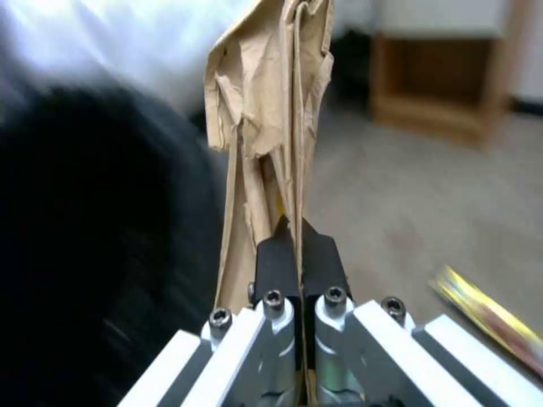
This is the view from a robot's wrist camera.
Where along the depth axis is pixel <195, 91>, counting from the camera? 63.1 centimeters.
Where along the depth axis is the tan paper seen at <266, 118>, counting from the camera? 14.2 centimeters.
Where along the depth axis is pixel <354, 195>, counting from the camera? 81.6 centimeters.
Where along the depth axis is pixel <327, 173>, counting from the camera? 92.2 centimeters.
Where along the depth axis is pixel <496, 302>, counting from the camera? 48.8 centimeters.
Where along the depth axis is pixel <176, 100>, counting from the camera? 60.3 centimeters.
